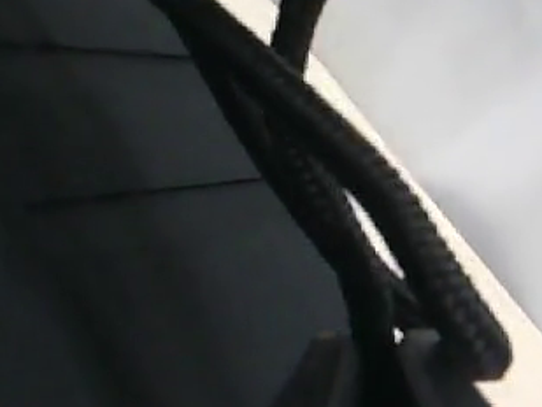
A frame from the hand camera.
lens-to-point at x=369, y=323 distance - 12 centimetres
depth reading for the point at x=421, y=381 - 10 centimetres
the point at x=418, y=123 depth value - 49 centimetres
